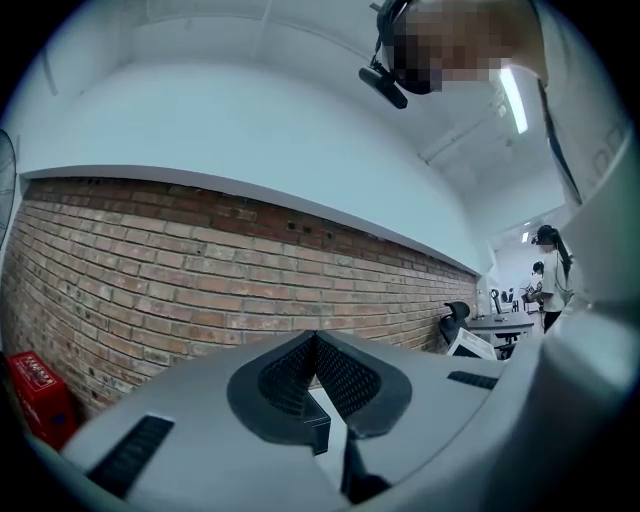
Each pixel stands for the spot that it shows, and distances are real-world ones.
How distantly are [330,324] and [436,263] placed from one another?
127.4cm

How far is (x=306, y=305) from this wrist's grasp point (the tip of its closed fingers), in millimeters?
529

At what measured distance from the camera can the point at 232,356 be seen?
0.07 m

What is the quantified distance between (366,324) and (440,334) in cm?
95.9

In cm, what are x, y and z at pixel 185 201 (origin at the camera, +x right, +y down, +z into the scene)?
(-56.7, -22.8, 49.2)

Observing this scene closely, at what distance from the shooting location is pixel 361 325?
70.2 cm

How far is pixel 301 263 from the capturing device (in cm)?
65.3

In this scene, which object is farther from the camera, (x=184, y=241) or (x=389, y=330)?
(x=389, y=330)

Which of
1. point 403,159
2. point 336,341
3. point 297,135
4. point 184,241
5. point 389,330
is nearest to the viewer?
point 336,341

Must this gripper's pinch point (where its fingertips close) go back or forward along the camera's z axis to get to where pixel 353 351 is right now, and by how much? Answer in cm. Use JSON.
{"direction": "back", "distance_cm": 3.4}

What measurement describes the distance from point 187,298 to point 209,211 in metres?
0.35

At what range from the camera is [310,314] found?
1.992ft

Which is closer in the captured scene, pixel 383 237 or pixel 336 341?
pixel 336 341

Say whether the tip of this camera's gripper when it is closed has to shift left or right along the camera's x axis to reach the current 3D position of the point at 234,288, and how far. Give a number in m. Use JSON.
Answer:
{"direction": "left", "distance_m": 0.324}

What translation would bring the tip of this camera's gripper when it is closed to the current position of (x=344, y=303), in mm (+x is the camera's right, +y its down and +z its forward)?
(109, 176, 584)

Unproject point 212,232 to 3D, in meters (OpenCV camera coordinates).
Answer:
(-0.425, -0.091, 0.521)

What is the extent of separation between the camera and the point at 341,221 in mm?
722

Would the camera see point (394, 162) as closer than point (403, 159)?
Yes

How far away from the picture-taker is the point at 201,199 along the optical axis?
525 mm

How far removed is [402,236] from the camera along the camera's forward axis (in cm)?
83.4

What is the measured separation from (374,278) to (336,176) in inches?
23.07

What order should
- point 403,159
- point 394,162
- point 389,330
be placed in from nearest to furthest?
1. point 389,330
2. point 394,162
3. point 403,159

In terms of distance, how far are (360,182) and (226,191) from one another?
0.67m

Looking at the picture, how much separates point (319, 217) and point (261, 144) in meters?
0.44

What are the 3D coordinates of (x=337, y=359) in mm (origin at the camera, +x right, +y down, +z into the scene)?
(11, 63, 80)

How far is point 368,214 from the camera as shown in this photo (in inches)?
28.57

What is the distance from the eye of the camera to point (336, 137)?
0.82 m
